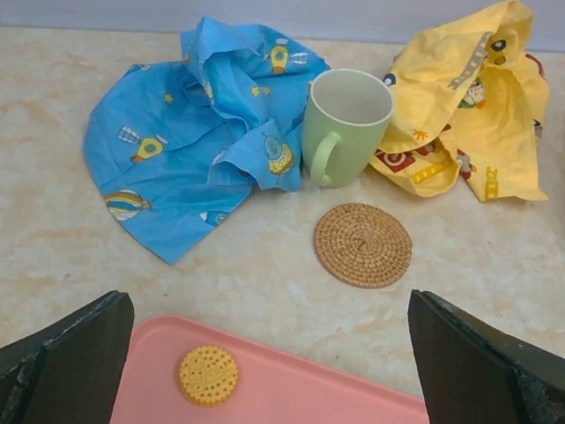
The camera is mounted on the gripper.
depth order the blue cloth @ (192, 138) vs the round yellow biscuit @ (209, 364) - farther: the blue cloth
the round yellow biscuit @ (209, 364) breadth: 4.5 cm
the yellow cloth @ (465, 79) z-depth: 52.5 cm
